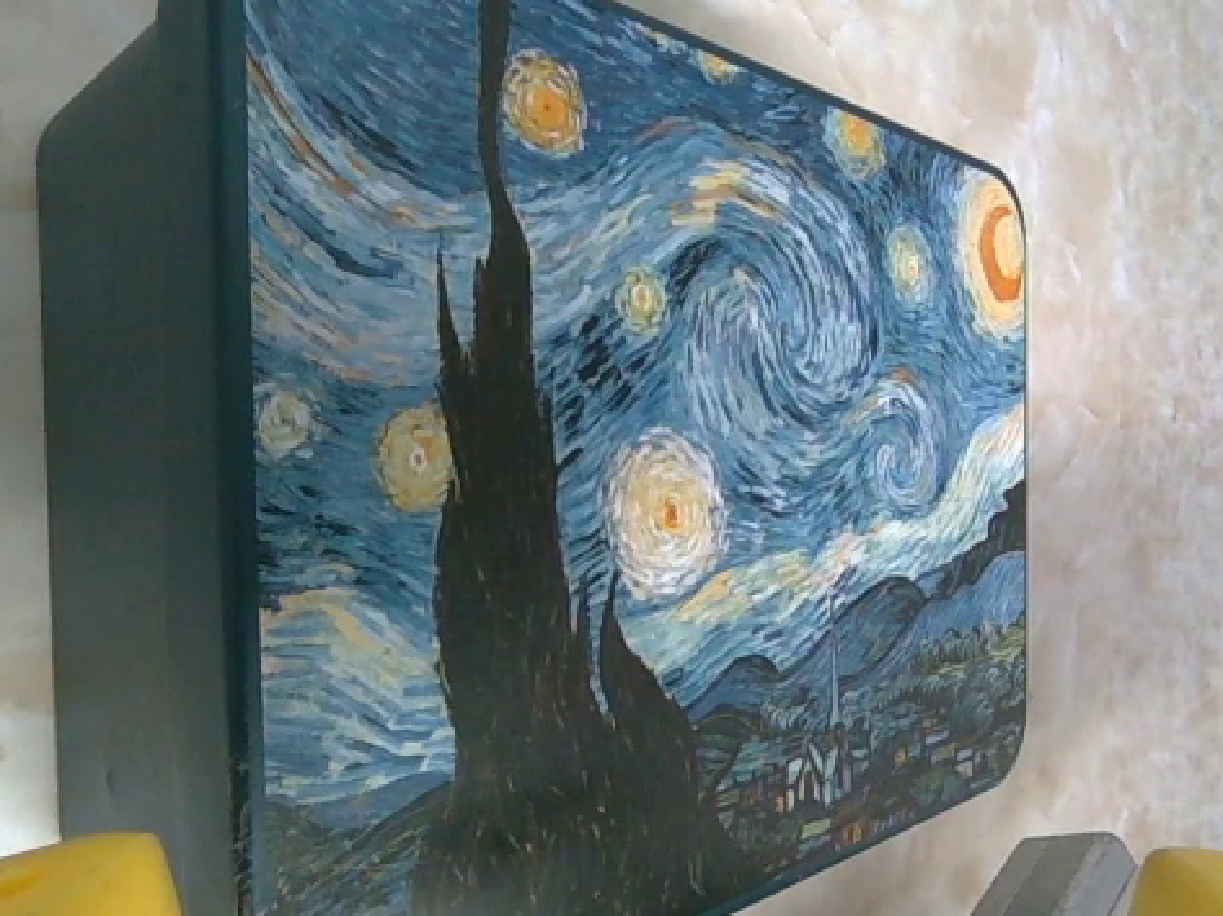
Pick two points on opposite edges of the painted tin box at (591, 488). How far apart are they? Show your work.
Actual span ≈ 18.0 cm
Opposite edges: (50, 493), (1022, 485)
Apparent span = √((1022 - 50)² + (493 - 485)²) = 972 px
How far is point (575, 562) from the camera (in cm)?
13.1
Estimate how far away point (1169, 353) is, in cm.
49.6
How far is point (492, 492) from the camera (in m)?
0.121
